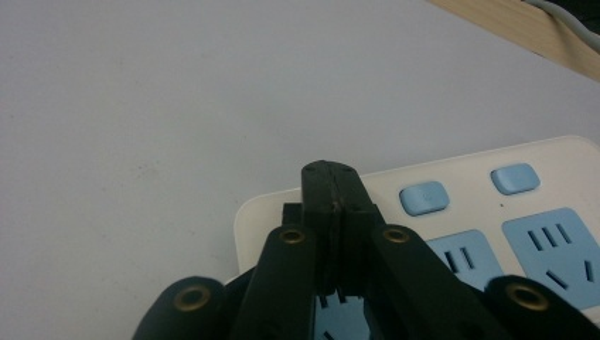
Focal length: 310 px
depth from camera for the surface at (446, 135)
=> approx. 17.2 cm
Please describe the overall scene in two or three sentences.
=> A dark gripper with brass-coloured circular fittings extends from the bottom of the image over a white power strip with light blue sockets and buttons. The power strip rests on a plain, pale grey surface. A light wooden edge and a grey cable are visible in the upper right corner.
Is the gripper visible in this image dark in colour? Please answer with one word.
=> Yes
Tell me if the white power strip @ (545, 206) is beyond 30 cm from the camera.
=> no
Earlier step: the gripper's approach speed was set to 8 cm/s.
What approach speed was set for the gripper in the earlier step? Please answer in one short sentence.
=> The approach speed was set to 8 cm/s.
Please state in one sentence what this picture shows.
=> The picture shows a dark gripper positioned over a white power strip with blue sockets on a pale surface.
